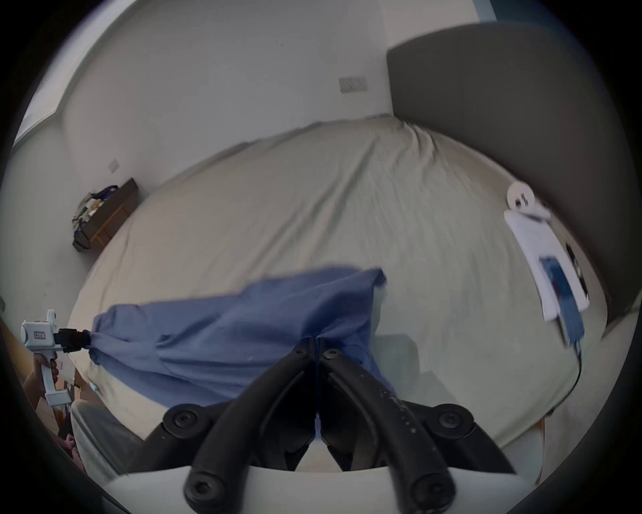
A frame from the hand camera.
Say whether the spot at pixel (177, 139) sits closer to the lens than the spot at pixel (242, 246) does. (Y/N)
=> N.
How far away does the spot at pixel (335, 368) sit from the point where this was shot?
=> Approximately 75 millimeters.
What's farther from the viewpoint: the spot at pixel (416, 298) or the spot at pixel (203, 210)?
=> The spot at pixel (203, 210), it's more distant.
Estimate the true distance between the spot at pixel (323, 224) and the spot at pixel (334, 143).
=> Around 514 millimeters.
